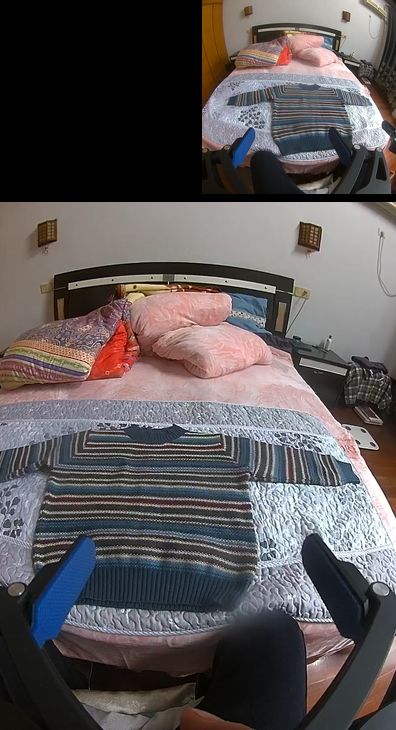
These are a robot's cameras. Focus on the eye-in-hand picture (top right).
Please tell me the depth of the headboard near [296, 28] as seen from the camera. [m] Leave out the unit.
1.492
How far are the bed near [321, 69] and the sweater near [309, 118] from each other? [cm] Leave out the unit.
72.3
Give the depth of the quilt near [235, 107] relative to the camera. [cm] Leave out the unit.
54.5
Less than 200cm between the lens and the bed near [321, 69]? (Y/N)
Y
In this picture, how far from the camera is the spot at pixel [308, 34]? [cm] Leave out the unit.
119.9
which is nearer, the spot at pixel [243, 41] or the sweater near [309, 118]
sweater near [309, 118]
